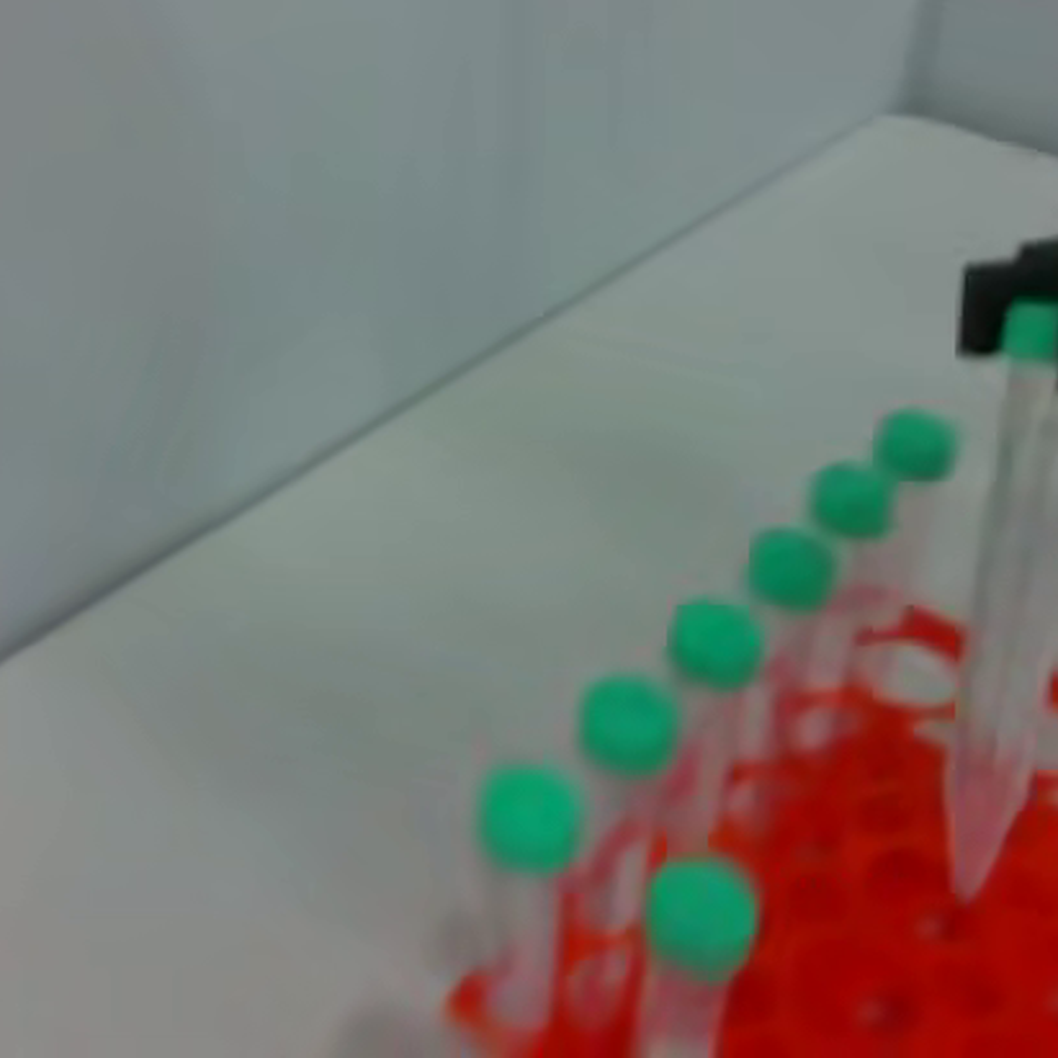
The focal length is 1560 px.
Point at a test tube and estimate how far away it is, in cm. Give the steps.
Pixel: (701, 902)
Endpoints: (652, 956), (745, 963)
Span in the image = sqrt((745 - 652)^2 + (963 - 956)^2) = 93 px
Actual span ≈ 1.6 cm
Distance from the camera = focal length * actual span / span in the image = 1560 * 1.6 / 93 = 26.8 cm
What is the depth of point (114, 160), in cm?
45.2
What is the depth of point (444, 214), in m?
0.59
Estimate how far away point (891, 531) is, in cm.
41.7
